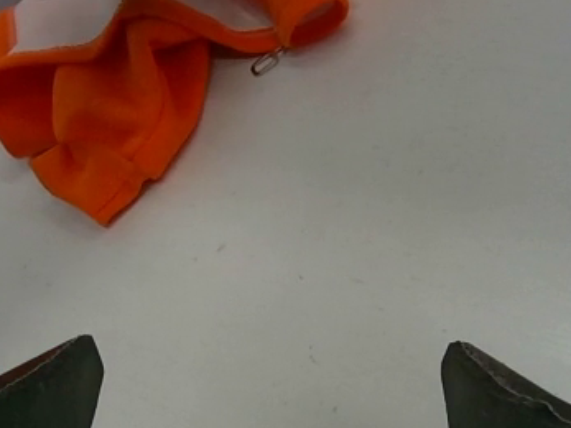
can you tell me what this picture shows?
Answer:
a crumpled bright orange cloth item lies at the top left of a whitish, lightly marked surface, with dark gripper tips poking in at the bottom corners.
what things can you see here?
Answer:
an orange piece of fabric with a small metal zipper pull, a pale surface, and two dark gripper fingertips.
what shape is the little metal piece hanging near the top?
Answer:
a small elongated loop
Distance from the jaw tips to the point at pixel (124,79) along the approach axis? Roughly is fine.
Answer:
13 inches
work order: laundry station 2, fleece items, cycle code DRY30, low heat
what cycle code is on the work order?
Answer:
DRY30
